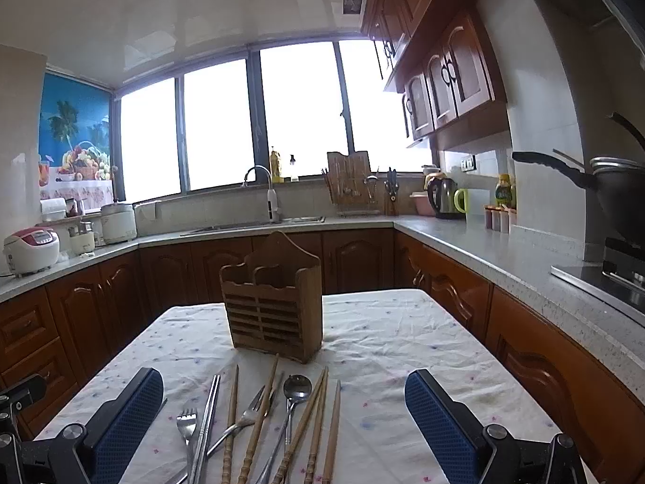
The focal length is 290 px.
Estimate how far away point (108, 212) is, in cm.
173.2
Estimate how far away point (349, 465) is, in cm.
23.0
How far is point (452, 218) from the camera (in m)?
1.345
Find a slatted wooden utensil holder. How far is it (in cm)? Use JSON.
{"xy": [272, 292], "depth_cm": 41.6}
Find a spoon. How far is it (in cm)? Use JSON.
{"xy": [298, 386], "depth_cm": 33.9}
